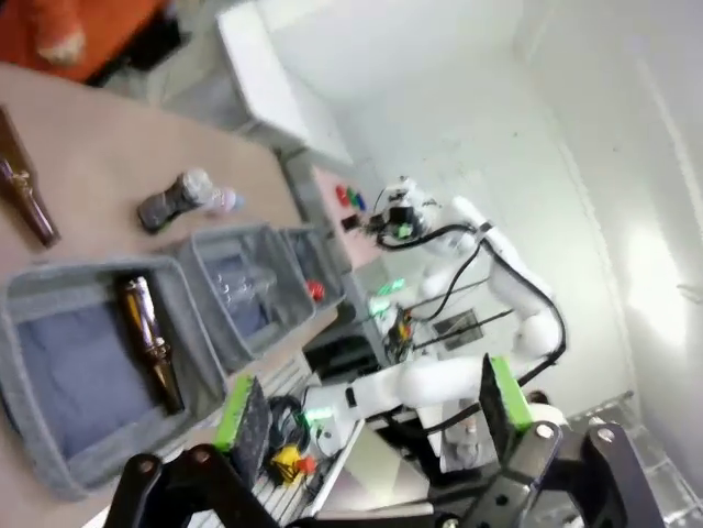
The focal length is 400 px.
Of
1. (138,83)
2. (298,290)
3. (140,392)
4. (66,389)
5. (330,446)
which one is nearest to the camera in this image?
(66,389)

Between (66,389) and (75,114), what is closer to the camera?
(66,389)

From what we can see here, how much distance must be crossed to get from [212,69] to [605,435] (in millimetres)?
2250

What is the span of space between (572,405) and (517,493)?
4625 mm

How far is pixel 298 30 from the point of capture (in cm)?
201.4

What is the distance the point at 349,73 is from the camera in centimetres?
276.3

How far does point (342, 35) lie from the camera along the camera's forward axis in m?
2.234

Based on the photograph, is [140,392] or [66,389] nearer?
[66,389]

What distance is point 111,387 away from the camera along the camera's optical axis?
0.410m

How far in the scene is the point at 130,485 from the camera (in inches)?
3.16

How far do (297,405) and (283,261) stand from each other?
0.411m

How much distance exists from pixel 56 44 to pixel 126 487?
69.5 centimetres

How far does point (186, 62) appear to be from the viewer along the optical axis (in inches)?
75.36

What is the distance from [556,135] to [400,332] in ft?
8.892

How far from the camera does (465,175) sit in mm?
3662

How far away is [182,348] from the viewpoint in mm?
514

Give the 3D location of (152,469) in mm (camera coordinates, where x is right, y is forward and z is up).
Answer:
(-52, 86, -52)

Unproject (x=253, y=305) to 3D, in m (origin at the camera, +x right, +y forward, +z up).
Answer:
(-0.201, 0.795, -0.071)

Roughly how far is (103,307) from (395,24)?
2.620 m

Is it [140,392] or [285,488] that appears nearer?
[140,392]

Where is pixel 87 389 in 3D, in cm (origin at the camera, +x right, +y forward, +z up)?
(-30.4, 37.4, -13.7)

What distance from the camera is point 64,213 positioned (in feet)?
1.405

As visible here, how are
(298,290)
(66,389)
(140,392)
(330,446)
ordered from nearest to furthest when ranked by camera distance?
(66,389) < (140,392) < (298,290) < (330,446)
